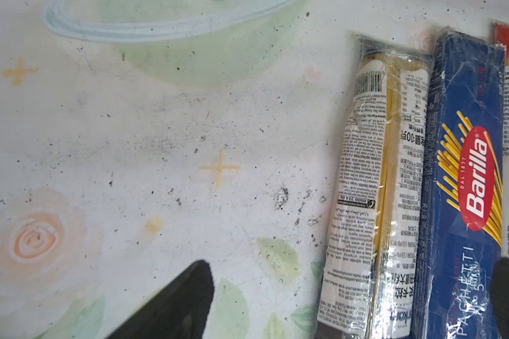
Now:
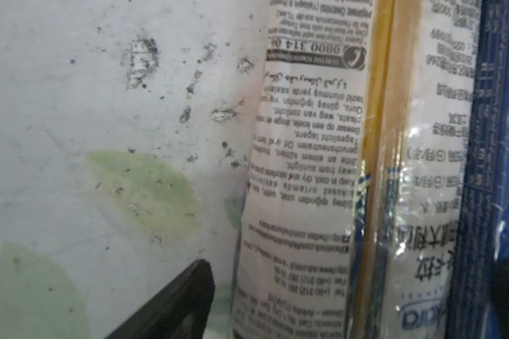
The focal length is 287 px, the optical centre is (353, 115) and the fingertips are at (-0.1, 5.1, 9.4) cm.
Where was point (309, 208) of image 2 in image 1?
[353, 264]
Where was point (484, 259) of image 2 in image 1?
[425, 292]
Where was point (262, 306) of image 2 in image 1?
[332, 307]
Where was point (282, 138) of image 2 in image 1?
[343, 235]
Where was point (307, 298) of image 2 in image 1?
[352, 301]
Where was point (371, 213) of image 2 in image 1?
[377, 267]
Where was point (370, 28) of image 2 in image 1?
[377, 192]
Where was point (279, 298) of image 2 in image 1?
[340, 303]
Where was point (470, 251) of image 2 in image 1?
[419, 289]
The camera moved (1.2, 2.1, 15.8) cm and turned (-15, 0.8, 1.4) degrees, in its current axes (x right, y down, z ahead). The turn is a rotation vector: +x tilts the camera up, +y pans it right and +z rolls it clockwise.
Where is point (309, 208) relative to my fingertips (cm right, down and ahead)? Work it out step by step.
In image 1: (353, 264)
Lens distortion: small
Without the rotation = (353, 264) rotated by (15, -0.8, -1.4) degrees = (352, 178)
Disparity in x = 352 − 309 = 43 px
Pixels from centre = 352 − 353 = -1 px
Depth = (focal length × move right − pixels from centre × move ahead) / disparity = (287 × 1.2 − (-1) × 15.8) / 43 = (344.4 − (-15.8)) / 43 = 360.2 / 43 = 8.4 cm
Right of the camera = (x − centre x) × depth / focal length = (309 − 353) × 8.4 / 287 = -1.3 cm
Down from the camera = (y − centre y) × depth / focal length = (208 − 115) × 8.4 / 287 = 2.7 cm
Offset = (right, down, depth) − fingertips = (-1.3, 2.7, 8.4) − (-0.1, 5.1, 9.4) = (-1.2, -2.4, -1.0) cm
Between the fingers? no
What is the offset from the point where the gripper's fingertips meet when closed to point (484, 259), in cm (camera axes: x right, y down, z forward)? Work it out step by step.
In image 1: (425, 292)
Lens distortion: small
Without the rotation = (425, 292) rotated by (15, -0.8, -1.4) degrees = (416, 199)
Disparity in x = 416 − 484 = -68 px
Pixels from centre = 416 − 353 = 63 px
Depth = (focal length × move right − pixels from centre × move ahead) / disparity = (287 × 1.2 − 63 × 15.8) / (-68) = (344.4 − 995.4) / (-68) = -651 / (-68) = 9.6 cm
Right of the camera ≈ 4.4 cm
Down from the camera ≈ 4.5 cm
Offset = (right, down, depth) − fingertips = (4.4, 4.5, 9.6) − (-0.1, 5.1, 9.4) = (4.5, -0.6, 0.2) cm
Between the fingers? maybe
